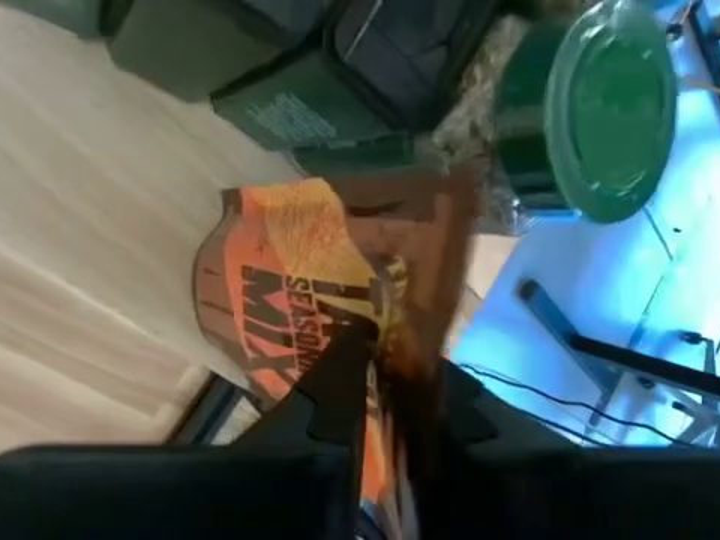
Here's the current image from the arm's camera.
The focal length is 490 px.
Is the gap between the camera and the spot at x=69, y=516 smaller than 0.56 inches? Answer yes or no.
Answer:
no
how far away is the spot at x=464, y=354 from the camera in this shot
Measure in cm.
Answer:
165.6 centimetres
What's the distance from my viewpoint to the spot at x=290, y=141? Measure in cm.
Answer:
14.8 centimetres
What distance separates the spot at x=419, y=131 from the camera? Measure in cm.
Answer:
10.9 centimetres
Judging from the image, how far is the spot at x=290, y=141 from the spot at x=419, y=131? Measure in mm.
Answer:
53 millimetres
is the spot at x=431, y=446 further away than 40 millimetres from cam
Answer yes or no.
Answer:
yes
